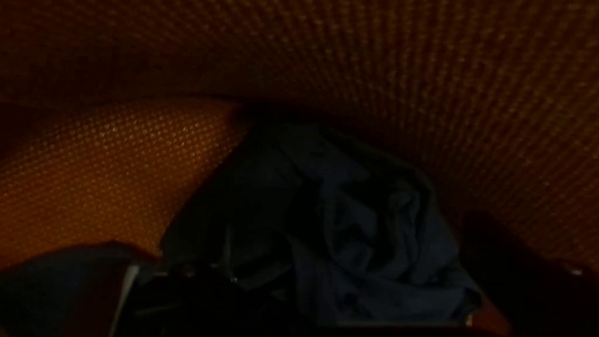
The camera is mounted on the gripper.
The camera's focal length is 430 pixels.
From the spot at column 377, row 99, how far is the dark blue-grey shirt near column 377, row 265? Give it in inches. 4.1 in
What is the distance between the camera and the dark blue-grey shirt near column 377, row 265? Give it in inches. 10.6 in
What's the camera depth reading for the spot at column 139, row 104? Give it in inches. 11.1 in
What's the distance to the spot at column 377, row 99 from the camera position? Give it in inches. 8.9 in
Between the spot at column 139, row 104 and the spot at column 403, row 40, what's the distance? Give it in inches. 7.3 in
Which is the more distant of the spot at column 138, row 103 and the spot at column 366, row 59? The spot at column 138, row 103
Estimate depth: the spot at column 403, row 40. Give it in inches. 6.6 in
